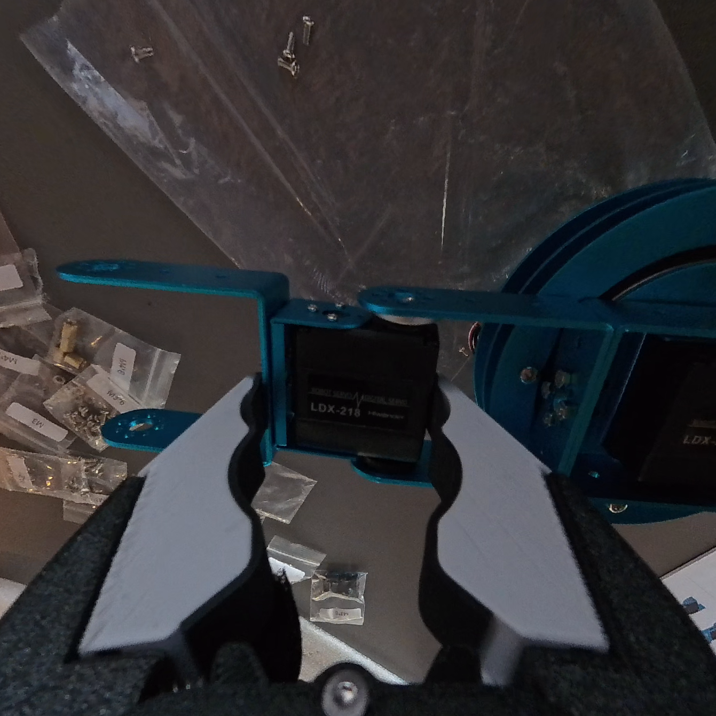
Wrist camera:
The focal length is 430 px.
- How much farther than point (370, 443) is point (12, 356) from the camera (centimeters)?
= 9.0
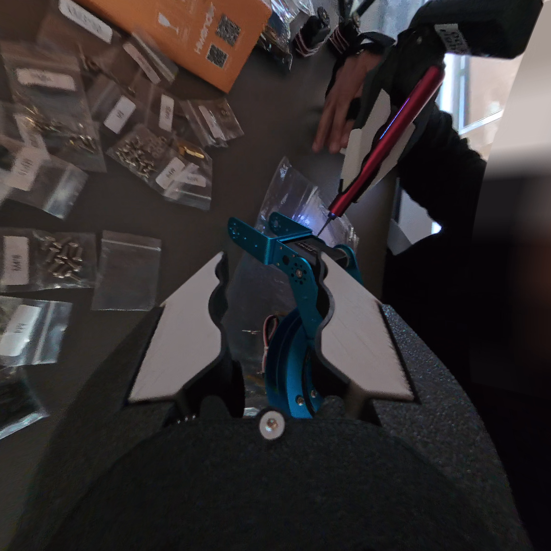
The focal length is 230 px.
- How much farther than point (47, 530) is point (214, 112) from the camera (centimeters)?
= 19.7
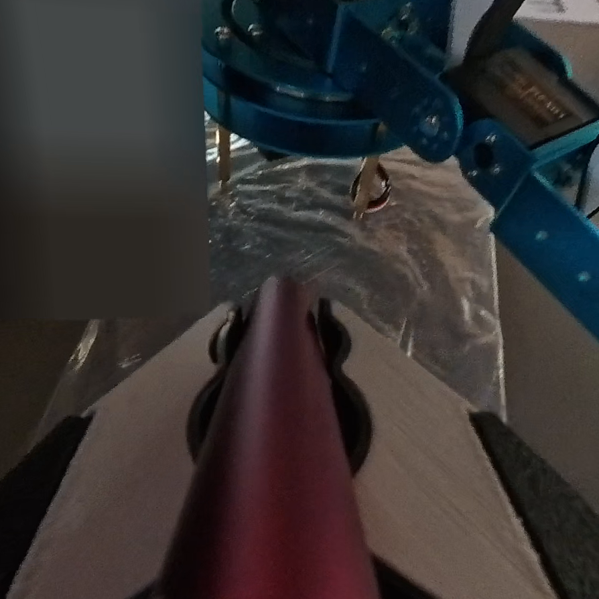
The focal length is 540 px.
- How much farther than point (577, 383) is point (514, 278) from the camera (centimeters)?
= 3.7
